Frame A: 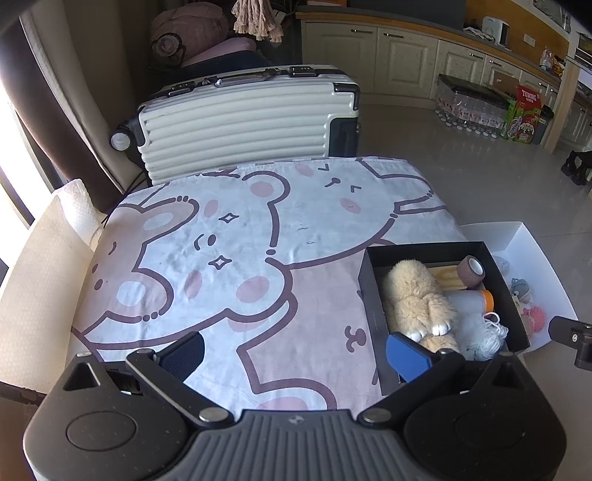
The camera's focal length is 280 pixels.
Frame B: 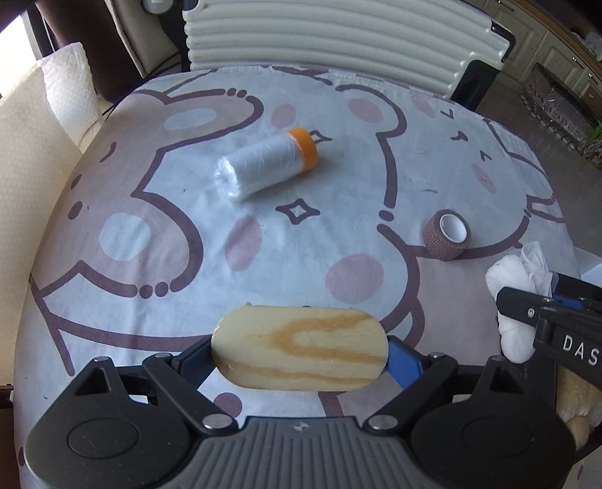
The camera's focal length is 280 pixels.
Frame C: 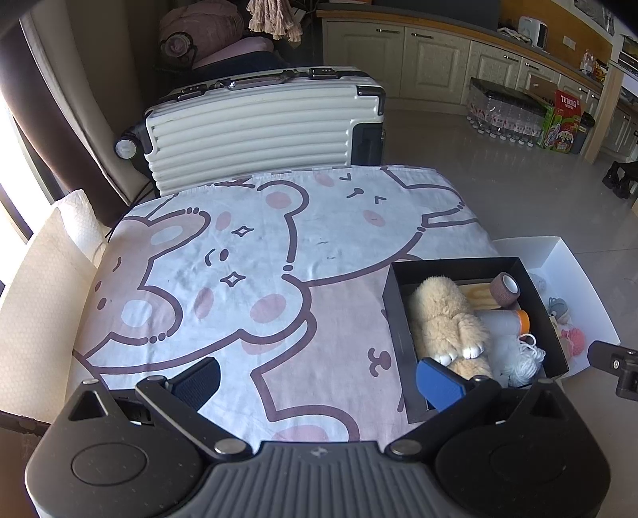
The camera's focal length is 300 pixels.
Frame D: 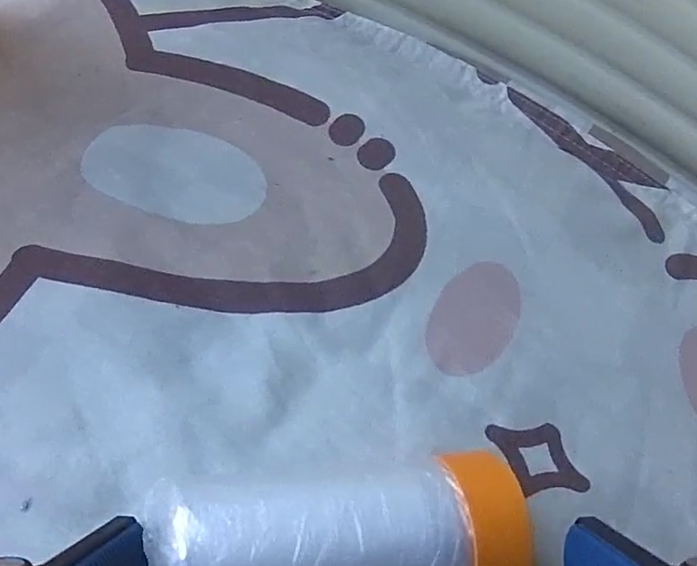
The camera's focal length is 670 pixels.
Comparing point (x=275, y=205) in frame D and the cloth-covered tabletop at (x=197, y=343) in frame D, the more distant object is point (x=275, y=205) in frame D.
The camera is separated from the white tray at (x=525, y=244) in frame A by 55 centimetres.
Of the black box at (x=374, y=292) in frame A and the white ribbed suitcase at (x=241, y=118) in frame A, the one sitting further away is the white ribbed suitcase.
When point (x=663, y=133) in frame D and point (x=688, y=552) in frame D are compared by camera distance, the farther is point (x=663, y=133) in frame D.
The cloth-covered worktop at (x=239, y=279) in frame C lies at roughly 42 centimetres from the camera.
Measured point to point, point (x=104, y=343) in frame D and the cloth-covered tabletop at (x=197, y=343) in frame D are 3 centimetres apart.
